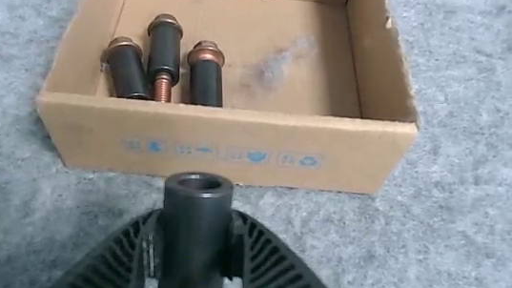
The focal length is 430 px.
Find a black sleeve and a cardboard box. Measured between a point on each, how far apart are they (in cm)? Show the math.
Black sleeve: pixel (193, 268), depth ≈ 11.6 cm
Cardboard box: pixel (216, 152), depth ≈ 18.5 cm
Difference in the image plane ≈ 3.0 cm
Depth difference = 18.5 − 11.6 = 6.9 cm
Straight-line distance = √(difference in the image plane² + depth difference²) = √(3.0² + 6.9²) = 7.5 cm
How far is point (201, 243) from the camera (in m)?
0.115
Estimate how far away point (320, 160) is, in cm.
18.5
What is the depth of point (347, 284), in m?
0.180
